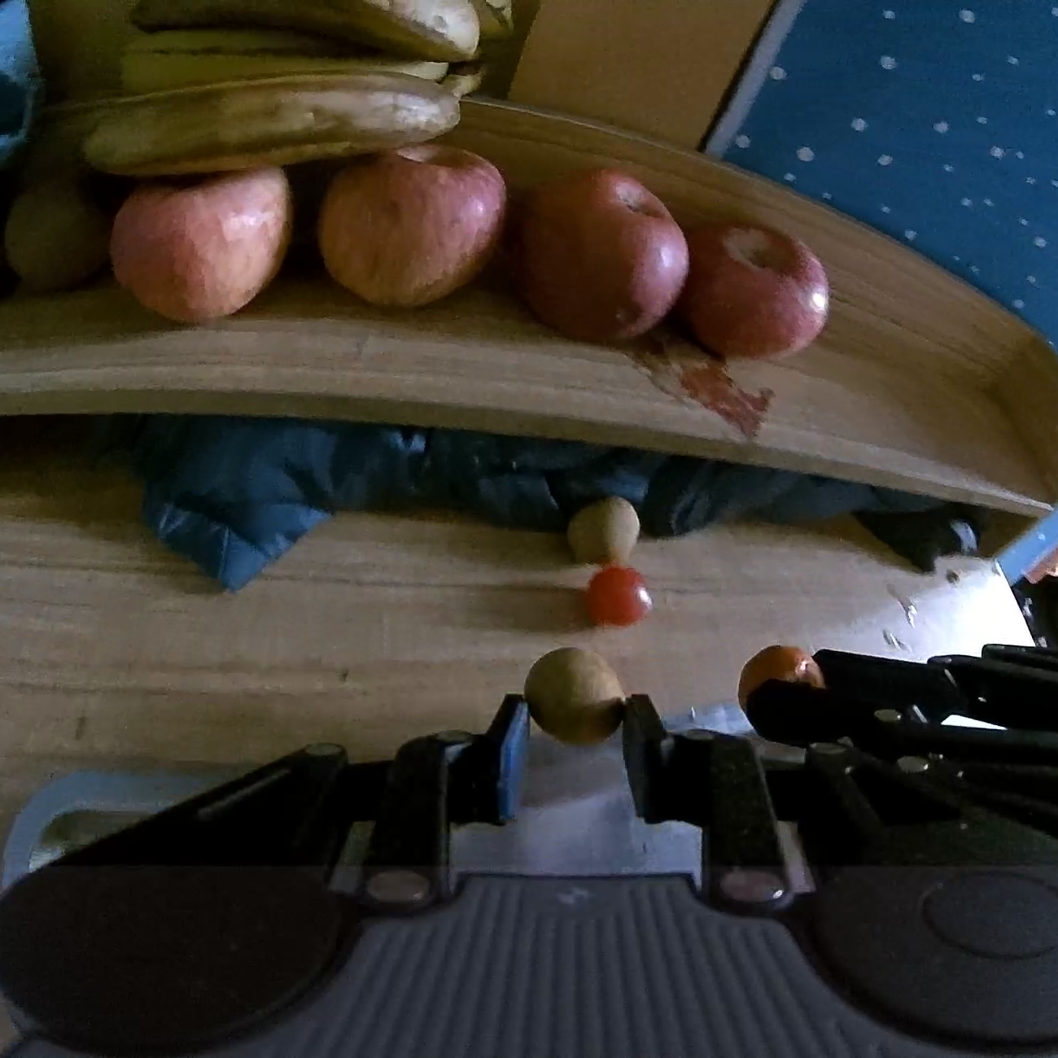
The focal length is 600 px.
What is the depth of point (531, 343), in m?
0.214
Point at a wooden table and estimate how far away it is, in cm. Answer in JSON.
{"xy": [163, 652], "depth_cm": 17.5}
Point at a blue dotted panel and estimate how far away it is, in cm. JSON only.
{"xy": [1018, 188], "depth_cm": 22.6}
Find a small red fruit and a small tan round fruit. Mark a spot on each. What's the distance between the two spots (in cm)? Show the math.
Small red fruit: at (617, 596), depth ≈ 23.0 cm
Small tan round fruit: at (572, 694), depth ≈ 15.2 cm
Offset across the image ≈ 2.6 cm
Depth offset = 23.0 − 15.2 = 7.8 cm
Total distance = √(offset across the image² + depth offset²) = √(2.6² + 7.8²) = 8.2 cm
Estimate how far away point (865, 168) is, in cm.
23.0
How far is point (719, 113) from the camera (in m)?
0.213
